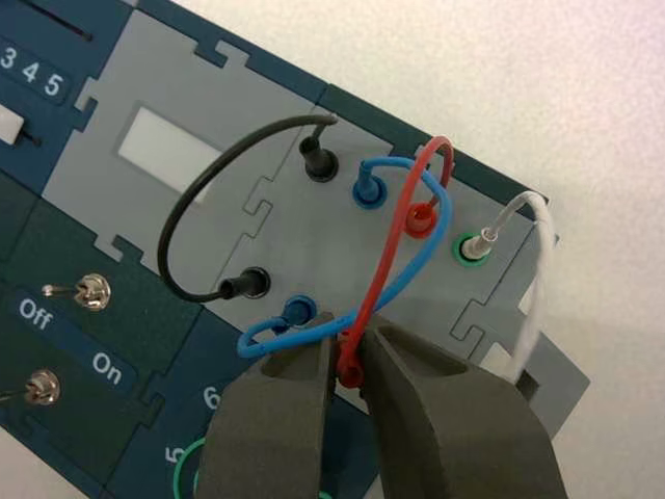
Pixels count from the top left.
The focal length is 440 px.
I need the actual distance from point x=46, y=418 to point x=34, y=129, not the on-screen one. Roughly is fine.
14 centimetres
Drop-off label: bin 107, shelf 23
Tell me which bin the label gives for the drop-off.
bin 107
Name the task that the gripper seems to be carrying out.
plugging or unplugging a cable
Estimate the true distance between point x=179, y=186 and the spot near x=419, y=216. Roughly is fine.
11 centimetres
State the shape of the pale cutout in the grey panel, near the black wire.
rectangular
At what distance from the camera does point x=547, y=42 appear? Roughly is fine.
25 centimetres
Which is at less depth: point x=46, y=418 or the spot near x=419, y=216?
the spot near x=419, y=216
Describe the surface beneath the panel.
a plain, pale surface
